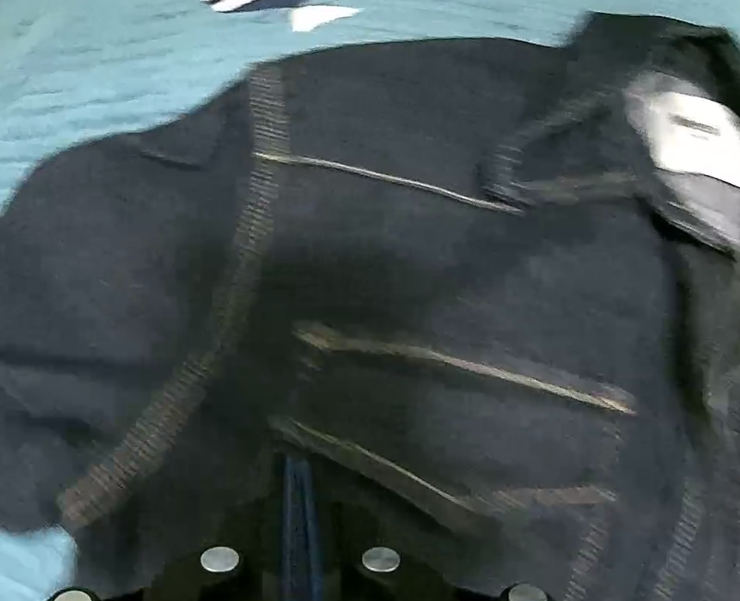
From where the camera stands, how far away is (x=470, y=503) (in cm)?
13.0

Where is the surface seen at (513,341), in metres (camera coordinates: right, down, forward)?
(0.047, 0.012, 0.149)

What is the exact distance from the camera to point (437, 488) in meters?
0.131

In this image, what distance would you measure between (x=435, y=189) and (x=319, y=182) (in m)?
0.043

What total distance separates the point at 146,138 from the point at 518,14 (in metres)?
0.212

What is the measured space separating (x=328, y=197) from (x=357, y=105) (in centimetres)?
4.9

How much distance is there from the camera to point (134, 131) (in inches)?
8.11

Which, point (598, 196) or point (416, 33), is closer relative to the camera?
point (598, 196)

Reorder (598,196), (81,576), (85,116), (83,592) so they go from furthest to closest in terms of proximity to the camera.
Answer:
1. (85,116)
2. (598,196)
3. (81,576)
4. (83,592)

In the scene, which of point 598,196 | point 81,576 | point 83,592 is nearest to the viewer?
point 83,592

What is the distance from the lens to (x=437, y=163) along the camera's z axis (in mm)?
177

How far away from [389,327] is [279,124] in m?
0.098

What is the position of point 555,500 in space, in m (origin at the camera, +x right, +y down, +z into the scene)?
(0.061, 0.060, 0.130)

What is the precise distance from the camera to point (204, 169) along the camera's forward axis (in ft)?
0.586

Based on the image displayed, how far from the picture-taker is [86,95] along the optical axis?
222mm

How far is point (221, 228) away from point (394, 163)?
0.070m

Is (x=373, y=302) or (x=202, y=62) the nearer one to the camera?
(x=373, y=302)

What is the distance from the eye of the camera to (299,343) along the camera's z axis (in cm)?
15.3

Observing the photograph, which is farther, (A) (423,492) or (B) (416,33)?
(B) (416,33)

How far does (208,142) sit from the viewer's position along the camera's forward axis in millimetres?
184

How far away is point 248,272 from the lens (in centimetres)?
16.2

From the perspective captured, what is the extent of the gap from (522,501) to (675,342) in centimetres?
8.3

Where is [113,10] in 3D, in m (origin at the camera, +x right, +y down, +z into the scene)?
(-0.169, -0.217, 0.254)
